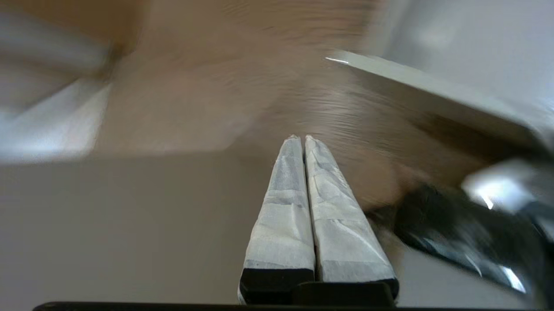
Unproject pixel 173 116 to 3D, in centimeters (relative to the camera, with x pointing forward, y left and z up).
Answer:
(134.6, 48.5, 18.1)

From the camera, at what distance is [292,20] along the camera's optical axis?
109.9 centimetres

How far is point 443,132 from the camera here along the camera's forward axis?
89.7cm

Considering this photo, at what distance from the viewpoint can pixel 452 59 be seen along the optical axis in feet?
1.801

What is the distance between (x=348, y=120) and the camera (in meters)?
1.021

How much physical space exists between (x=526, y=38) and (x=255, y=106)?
86.6cm

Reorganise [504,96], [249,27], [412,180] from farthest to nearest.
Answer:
1. [249,27]
2. [412,180]
3. [504,96]

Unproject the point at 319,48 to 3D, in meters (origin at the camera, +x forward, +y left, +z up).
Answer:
(1.059, -0.152, 0.389)

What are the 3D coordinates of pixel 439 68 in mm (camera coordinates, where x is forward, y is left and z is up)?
(558, -314, 168)

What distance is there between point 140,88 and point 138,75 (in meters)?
0.073

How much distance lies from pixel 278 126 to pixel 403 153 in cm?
46.7

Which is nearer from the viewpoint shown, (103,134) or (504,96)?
(504,96)

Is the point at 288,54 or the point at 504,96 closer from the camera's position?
the point at 504,96

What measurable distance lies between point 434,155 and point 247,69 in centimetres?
77.2

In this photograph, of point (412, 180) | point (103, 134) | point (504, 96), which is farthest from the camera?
point (103, 134)

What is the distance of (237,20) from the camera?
1.207 metres

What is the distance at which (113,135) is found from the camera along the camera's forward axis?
147.6 centimetres

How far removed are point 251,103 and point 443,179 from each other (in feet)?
2.462

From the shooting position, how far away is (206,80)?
128.7 cm

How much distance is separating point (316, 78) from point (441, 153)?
1.614ft

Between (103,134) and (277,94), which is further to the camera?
(103,134)

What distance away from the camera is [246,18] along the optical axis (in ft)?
3.893

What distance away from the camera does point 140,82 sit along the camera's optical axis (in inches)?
56.29
